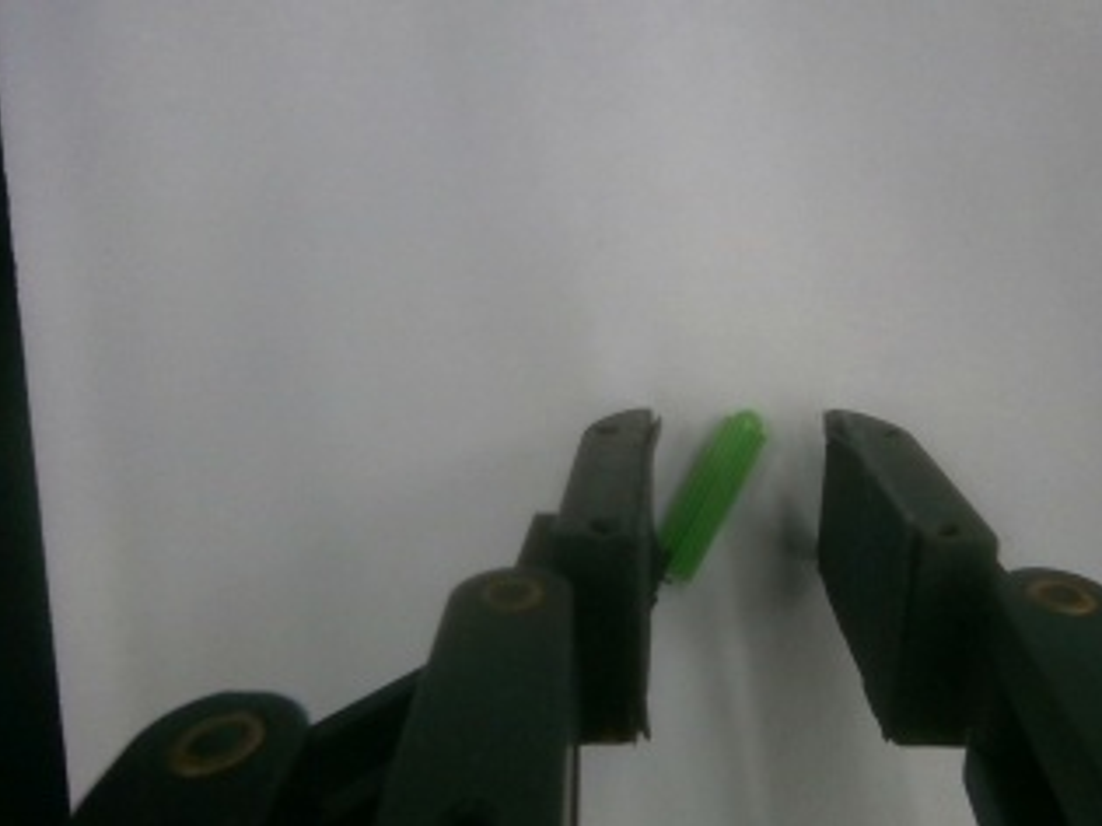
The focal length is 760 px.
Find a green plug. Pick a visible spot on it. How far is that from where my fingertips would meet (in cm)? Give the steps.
Where the fingertips would meet: pixel (729, 478), depth ≈ 11.2 cm
Green plug: pixel (704, 498), depth ≈ 10.8 cm
Forward = object depth − fingertip depth = 10.8 − 11.2 = -0.4 cm
Right of the fingertips ≈ -0.4 cm
Down from the fingertips ≈ 0.3 cm
Straight-line distance = √(forward² + right² + down²) = √((-0.4)² + (-0.4)² + 0.3²) = 0.6 cm
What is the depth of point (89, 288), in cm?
11.5
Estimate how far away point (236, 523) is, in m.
0.112
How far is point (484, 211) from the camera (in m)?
0.114
